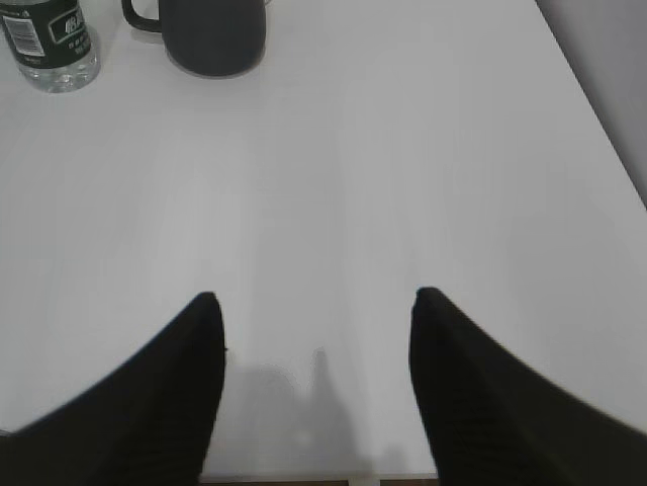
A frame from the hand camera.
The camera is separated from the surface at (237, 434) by 26.5 cm.
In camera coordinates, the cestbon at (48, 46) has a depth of 36.8 cm.
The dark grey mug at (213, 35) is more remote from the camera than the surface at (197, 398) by 29.4 cm.
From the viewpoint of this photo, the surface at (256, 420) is 26.9 cm away.
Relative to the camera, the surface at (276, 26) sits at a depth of 47.4 cm.
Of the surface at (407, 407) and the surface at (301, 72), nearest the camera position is the surface at (407, 407).
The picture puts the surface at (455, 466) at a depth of 9.1 cm.
